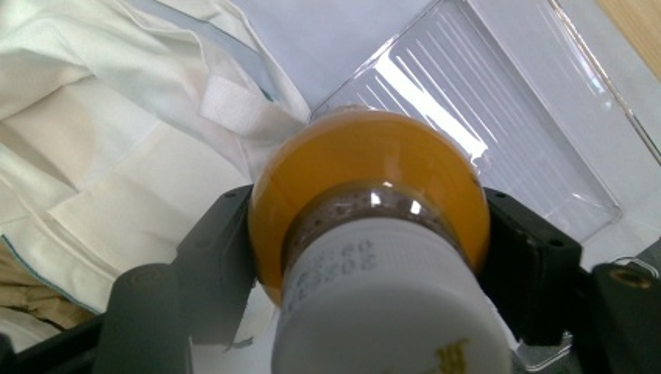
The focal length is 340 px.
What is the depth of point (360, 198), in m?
0.070
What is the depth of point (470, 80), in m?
0.282
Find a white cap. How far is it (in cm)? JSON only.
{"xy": [388, 314], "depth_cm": 5.1}
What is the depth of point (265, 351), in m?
0.348
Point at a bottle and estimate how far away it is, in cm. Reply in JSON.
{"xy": [368, 214], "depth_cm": 6.6}
